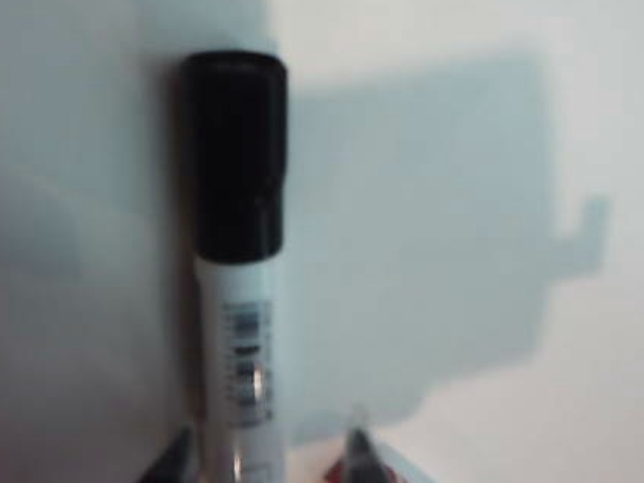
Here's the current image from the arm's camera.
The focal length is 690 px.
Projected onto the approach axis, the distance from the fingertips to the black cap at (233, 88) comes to 3 cm.
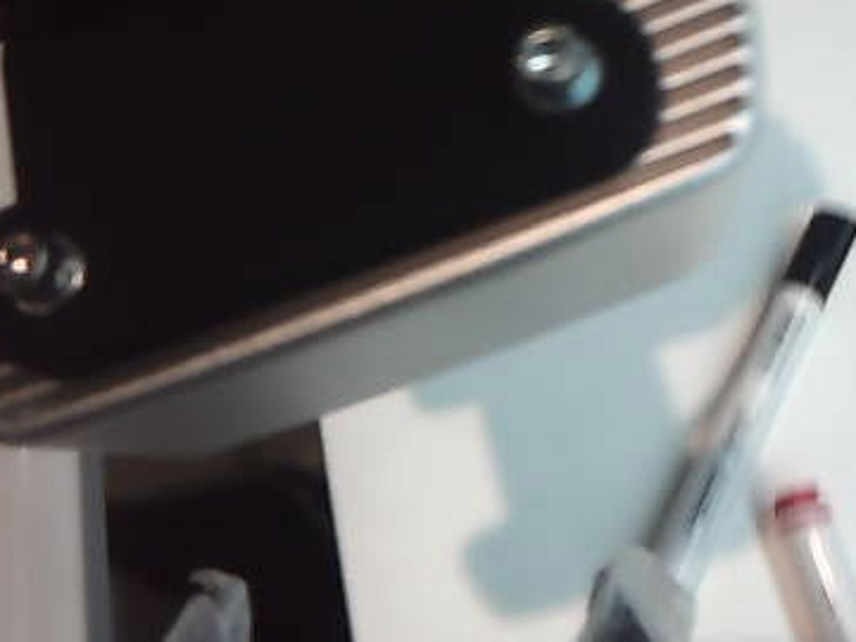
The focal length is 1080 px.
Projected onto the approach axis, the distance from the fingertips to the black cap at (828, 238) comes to 21 cm.
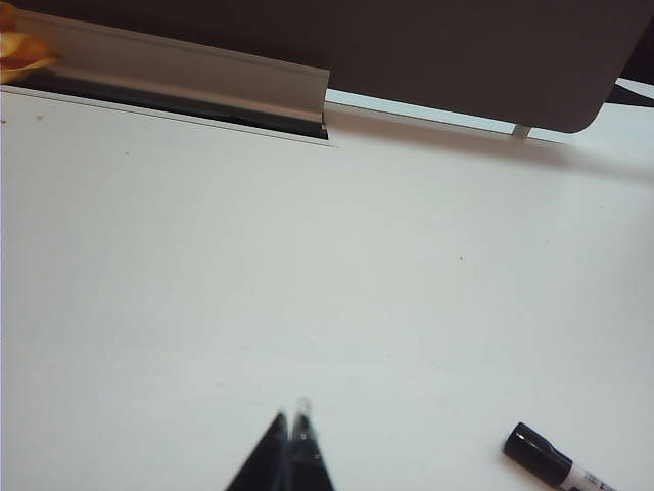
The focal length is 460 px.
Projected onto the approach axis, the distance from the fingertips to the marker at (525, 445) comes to 10 cm.
